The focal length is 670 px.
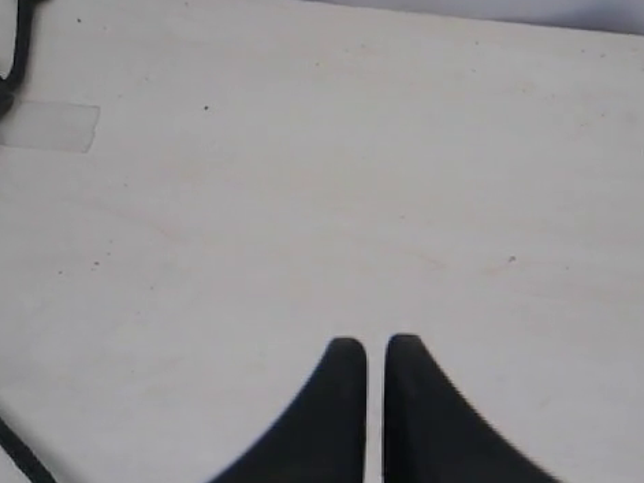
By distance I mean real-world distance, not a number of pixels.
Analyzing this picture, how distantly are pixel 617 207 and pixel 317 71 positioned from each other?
182 millimetres

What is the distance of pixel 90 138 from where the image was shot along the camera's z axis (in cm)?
36.6

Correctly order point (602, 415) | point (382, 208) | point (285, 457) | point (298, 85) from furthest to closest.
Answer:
point (298, 85), point (382, 208), point (602, 415), point (285, 457)

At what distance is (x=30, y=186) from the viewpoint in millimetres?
351

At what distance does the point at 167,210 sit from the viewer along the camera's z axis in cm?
34.5

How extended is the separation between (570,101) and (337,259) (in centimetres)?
17.1

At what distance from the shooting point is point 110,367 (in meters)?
0.30

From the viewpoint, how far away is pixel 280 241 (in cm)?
33.7

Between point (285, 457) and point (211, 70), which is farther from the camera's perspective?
point (211, 70)

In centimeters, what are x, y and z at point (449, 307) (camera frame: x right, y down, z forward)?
(6.1, 3.1, 32.0)

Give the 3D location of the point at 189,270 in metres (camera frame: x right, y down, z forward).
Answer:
(-0.064, 0.014, 0.329)

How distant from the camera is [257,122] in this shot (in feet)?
1.23

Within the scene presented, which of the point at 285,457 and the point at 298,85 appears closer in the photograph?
the point at 285,457

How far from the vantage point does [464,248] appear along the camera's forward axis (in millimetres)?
336

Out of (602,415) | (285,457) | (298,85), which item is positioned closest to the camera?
(285,457)

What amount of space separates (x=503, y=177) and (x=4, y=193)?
10.11 inches

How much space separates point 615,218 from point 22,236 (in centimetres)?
29.8

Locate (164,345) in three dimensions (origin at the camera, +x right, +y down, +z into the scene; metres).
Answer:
(-0.071, 0.047, 0.310)

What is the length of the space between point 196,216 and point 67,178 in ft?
0.23

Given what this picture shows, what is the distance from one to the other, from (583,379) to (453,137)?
0.14 metres

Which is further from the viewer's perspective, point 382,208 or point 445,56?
point 445,56

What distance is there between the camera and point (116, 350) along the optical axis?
0.31 metres

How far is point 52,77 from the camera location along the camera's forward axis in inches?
15.23
